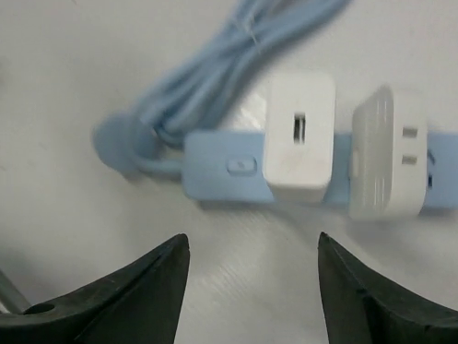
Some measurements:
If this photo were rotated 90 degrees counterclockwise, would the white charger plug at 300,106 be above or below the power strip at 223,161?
above

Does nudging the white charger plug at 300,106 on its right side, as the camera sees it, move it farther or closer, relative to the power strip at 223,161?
closer

